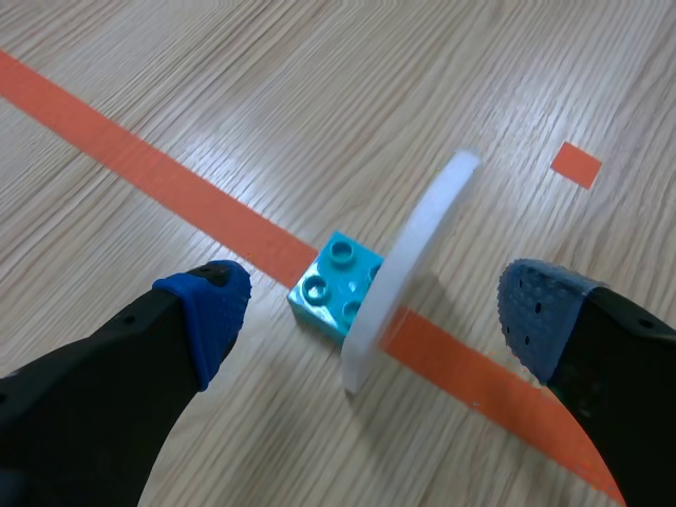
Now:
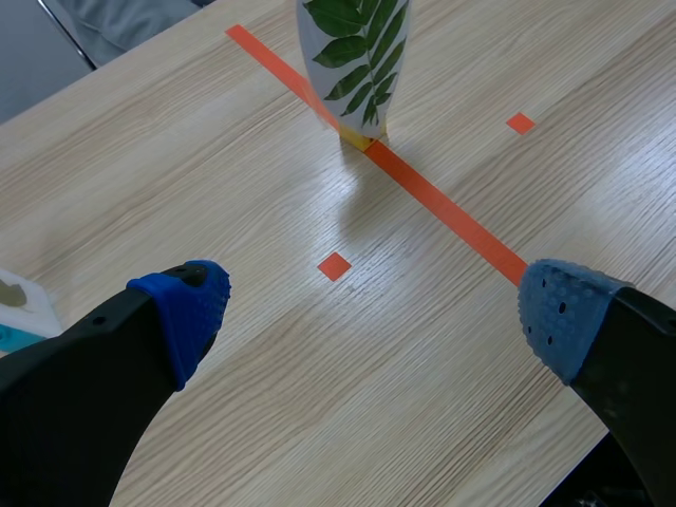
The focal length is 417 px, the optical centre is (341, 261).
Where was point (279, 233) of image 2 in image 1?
out of view
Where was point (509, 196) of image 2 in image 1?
hidden
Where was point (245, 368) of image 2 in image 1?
out of view
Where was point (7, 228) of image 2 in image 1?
out of view
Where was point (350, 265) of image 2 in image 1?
out of view
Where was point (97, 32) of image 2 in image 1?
out of view
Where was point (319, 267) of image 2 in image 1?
out of view
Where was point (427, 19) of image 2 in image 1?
out of view
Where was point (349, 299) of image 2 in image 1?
out of view
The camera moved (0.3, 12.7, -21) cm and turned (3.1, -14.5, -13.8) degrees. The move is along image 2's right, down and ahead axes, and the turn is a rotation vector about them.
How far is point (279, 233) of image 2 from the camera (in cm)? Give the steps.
Match in image 1: out of view, so can't triangulate
Depth: about 35.9 cm
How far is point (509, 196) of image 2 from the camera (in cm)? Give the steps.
Match in image 1: hidden, so can't triangulate
Depth: about 34.6 cm
